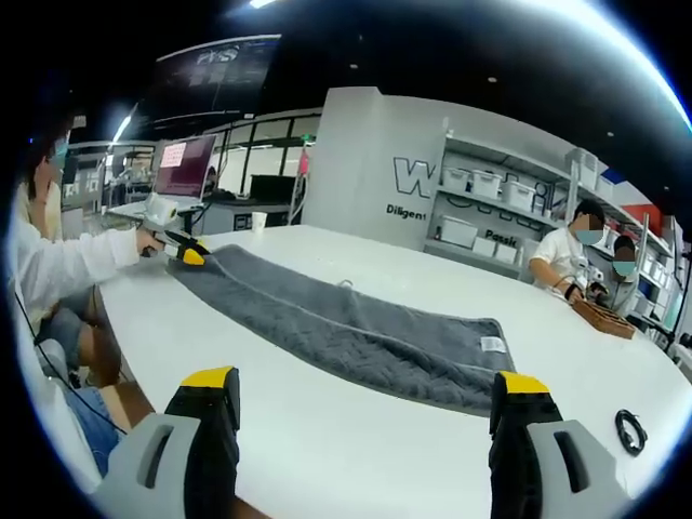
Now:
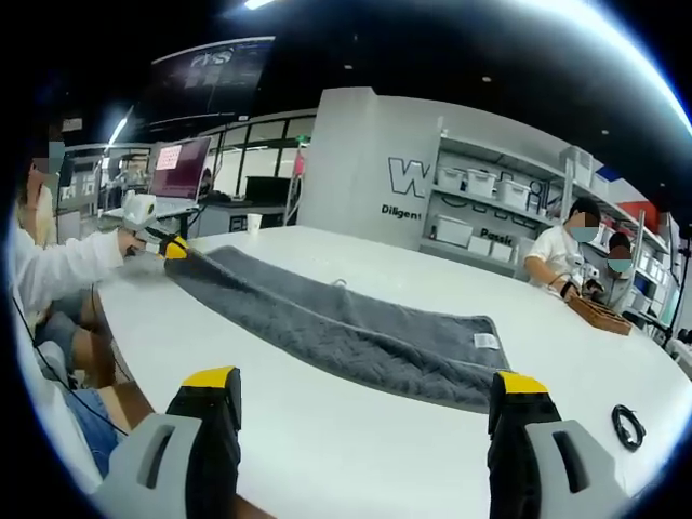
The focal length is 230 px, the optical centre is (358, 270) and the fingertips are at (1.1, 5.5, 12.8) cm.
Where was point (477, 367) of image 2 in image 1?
[485, 371]
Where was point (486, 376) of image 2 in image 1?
[492, 379]
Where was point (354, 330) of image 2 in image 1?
[361, 333]
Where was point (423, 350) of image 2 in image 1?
[431, 354]
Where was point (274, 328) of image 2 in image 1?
[280, 329]
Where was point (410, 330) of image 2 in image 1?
[416, 332]
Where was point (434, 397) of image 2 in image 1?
[442, 402]
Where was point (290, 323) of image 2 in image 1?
[295, 324]
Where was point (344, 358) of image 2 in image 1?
[351, 361]
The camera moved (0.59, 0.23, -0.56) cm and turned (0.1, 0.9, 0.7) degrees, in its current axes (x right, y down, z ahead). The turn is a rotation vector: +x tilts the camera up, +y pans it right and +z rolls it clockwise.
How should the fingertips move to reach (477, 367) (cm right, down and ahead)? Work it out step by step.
Match in image 1: (485, 371)
Lens distortion: too large to triangulate
Estimated depth: about 28.6 cm
Right of the camera: about 17.6 cm
Down from the camera: about 14.3 cm
From the fingertips = (right, down, depth) - fingertips = (17.6, 14.3, 28.6) - (1.1, 5.5, 12.8) = (16.5, 8.8, 15.8) cm
If I closed now, would that point be between the fingertips? no
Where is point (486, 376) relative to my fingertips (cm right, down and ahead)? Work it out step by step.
Match in image 1: (492, 379)
Lens distortion: too large to triangulate
Estimated depth: about 26.0 cm
Right of the camera: about 17.9 cm
Down from the camera: about 14.8 cm
From the fingertips = (right, down, depth) - fingertips = (17.9, 14.8, 26.0) - (1.1, 5.5, 12.8) = (16.8, 9.3, 13.2) cm
If I closed now, would that point be between the fingertips? no
